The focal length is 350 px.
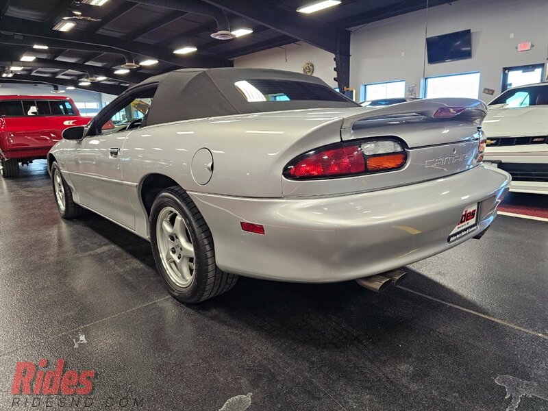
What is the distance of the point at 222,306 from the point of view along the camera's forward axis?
1.94 m

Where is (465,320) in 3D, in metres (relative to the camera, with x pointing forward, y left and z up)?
(1.77, -0.96, -0.58)

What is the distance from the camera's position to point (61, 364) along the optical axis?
151cm

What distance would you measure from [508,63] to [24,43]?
1513 cm

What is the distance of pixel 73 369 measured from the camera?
148 centimetres

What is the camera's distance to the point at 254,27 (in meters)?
12.6

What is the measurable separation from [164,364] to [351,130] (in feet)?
4.03

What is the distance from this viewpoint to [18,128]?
21.9 ft

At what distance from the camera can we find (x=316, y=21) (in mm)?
11023

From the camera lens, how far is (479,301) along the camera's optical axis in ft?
6.43

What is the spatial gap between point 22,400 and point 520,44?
34.9 feet

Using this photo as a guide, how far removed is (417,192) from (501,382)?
0.79m

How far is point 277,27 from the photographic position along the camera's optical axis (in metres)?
9.91

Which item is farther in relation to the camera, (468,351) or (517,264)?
(517,264)

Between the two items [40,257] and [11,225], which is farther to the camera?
[11,225]

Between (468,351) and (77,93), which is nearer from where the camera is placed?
(468,351)

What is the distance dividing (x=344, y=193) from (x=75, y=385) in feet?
4.25

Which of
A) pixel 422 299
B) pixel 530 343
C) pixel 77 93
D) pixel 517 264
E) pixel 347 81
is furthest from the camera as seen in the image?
pixel 77 93

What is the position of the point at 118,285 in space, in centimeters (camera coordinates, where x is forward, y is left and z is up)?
(223, 98, -51)

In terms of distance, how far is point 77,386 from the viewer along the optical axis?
138cm

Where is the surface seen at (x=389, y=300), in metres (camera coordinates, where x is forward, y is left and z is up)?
(1.98, -0.65, -0.53)

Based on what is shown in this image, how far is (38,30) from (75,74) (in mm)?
15473

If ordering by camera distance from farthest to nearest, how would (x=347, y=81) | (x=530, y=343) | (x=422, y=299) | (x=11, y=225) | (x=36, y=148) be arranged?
1. (x=347, y=81)
2. (x=36, y=148)
3. (x=11, y=225)
4. (x=422, y=299)
5. (x=530, y=343)
